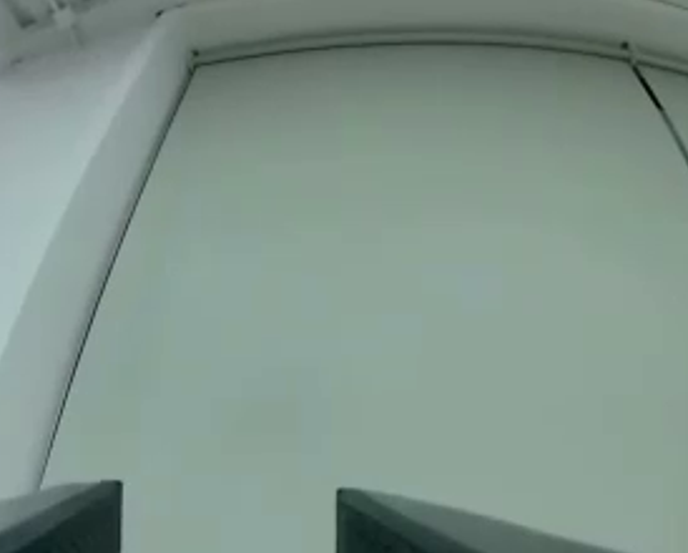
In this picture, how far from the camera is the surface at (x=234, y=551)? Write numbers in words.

six hundred three millimetres

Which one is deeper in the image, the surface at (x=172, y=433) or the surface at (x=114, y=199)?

the surface at (x=114, y=199)

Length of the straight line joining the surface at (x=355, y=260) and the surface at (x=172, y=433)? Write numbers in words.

five hundred seventy-nine millimetres

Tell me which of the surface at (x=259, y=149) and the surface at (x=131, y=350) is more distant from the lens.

the surface at (x=259, y=149)

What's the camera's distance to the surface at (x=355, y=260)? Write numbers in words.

nine hundred eleven millimetres

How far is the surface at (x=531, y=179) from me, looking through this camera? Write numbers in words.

one thousand nine millimetres

